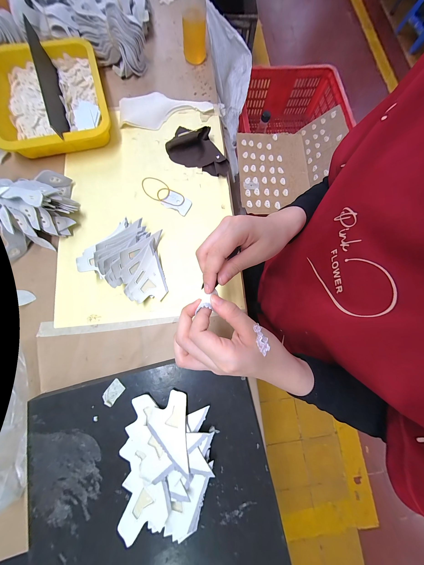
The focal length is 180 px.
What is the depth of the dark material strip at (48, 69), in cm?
35.1
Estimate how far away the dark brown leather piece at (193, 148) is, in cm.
36.4
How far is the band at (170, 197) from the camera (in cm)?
35.1
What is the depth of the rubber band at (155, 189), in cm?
35.5
